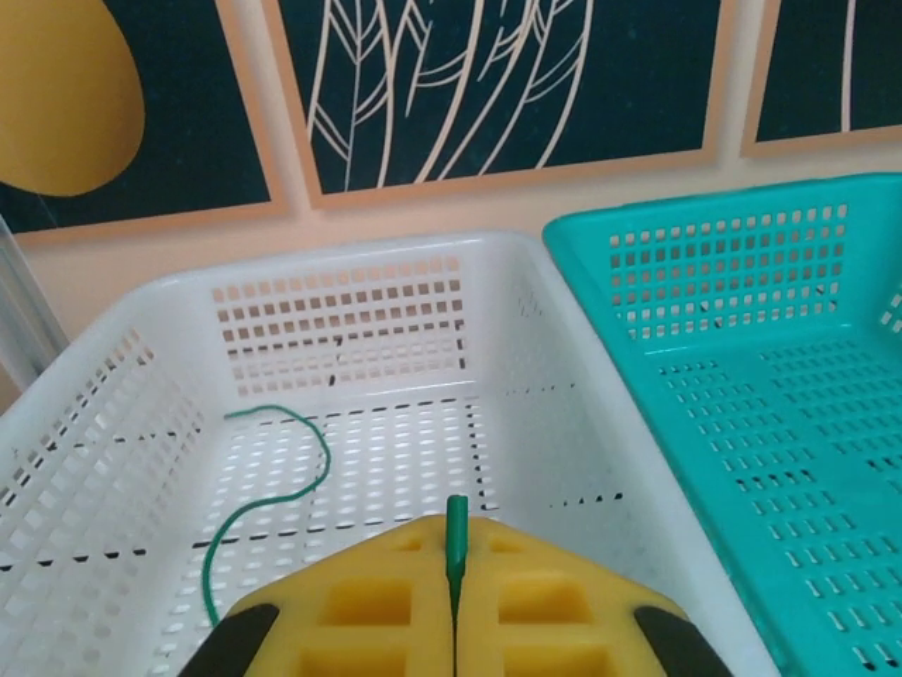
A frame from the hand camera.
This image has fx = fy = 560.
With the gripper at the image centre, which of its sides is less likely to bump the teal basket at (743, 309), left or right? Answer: left
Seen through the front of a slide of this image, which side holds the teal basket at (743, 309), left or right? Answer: right
